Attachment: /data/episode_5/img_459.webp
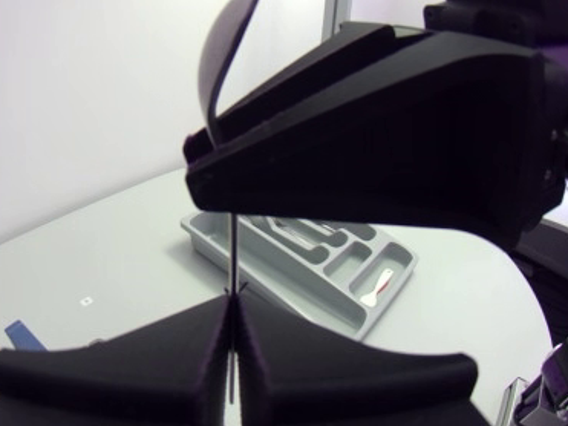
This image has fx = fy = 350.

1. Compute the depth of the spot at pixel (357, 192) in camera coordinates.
3.3 inches
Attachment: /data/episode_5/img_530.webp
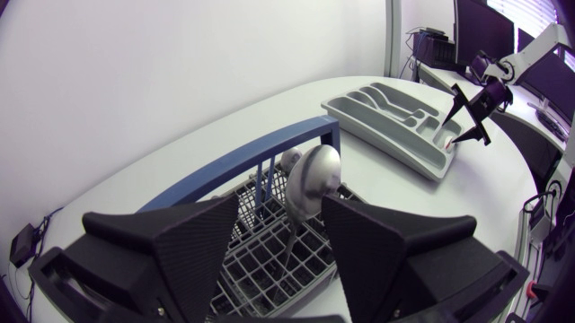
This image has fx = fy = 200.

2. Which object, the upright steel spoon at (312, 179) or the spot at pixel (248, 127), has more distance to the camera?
The spot at pixel (248, 127)
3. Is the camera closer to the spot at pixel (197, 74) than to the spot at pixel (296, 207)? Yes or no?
No
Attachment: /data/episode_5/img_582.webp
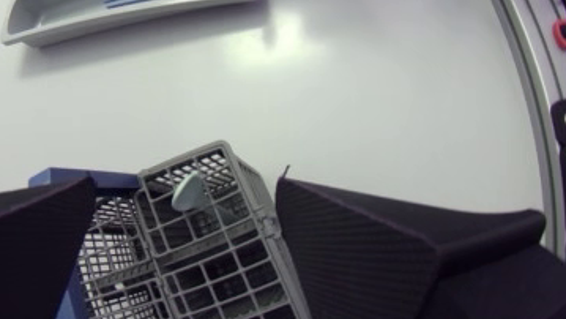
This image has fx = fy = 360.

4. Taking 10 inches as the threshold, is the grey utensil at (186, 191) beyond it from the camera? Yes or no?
No
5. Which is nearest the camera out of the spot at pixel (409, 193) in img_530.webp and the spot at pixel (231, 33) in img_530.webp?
The spot at pixel (409, 193) in img_530.webp
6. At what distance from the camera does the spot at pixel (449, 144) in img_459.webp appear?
3.1 inches
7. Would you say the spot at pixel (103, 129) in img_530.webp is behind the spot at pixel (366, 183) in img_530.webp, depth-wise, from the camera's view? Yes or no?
Yes
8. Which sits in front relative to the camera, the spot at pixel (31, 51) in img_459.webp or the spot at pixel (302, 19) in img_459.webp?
The spot at pixel (31, 51) in img_459.webp
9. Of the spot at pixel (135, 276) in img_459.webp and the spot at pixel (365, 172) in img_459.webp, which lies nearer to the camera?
The spot at pixel (365, 172) in img_459.webp
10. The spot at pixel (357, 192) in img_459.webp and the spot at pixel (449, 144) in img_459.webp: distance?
1.0 inches
